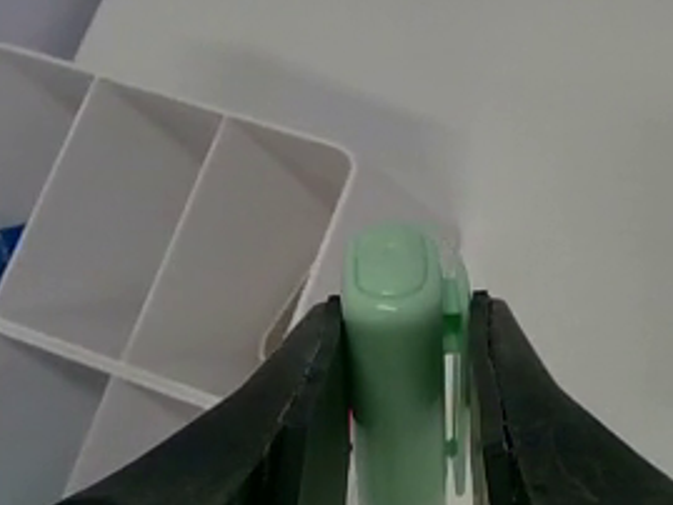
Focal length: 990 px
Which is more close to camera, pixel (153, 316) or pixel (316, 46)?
pixel (153, 316)
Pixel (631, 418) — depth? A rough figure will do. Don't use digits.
thirty-one centimetres
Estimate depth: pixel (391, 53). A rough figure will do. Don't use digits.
forty-four centimetres
